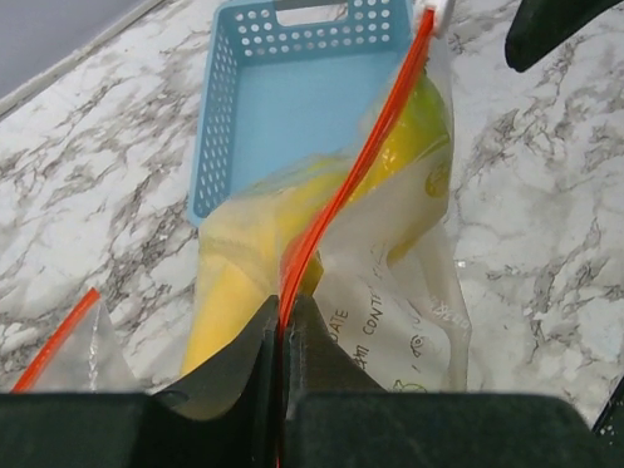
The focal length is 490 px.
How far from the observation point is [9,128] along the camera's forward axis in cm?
60.4

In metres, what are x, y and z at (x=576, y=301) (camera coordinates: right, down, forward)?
(0.224, 0.057, 0.412)

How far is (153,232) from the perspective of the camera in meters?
0.498

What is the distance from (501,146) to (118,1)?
1.827 ft

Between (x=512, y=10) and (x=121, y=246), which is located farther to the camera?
(x=512, y=10)

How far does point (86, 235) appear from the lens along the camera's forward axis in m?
0.506

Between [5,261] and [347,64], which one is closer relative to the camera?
[5,261]

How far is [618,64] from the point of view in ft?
1.779

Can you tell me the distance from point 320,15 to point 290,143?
22.0 cm

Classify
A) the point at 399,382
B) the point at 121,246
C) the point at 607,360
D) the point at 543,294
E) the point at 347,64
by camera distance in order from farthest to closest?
the point at 347,64 → the point at 121,246 → the point at 543,294 → the point at 607,360 → the point at 399,382

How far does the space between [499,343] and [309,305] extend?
0.319 m

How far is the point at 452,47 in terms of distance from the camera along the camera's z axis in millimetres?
585

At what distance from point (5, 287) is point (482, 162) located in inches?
19.40

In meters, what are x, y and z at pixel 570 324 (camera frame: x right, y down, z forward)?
(0.214, 0.075, 0.403)

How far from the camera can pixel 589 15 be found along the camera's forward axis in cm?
13.1

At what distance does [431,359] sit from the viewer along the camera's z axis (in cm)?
16.4

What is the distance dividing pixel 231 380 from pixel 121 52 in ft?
2.214

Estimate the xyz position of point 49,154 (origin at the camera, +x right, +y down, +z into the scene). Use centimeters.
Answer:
(-30.6, -9.2, 57.3)

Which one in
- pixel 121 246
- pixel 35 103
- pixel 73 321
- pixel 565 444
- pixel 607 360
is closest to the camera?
pixel 565 444

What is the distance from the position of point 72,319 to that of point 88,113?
1.183 feet

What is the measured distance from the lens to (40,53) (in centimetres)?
65.2

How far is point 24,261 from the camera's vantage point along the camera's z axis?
19.60 inches
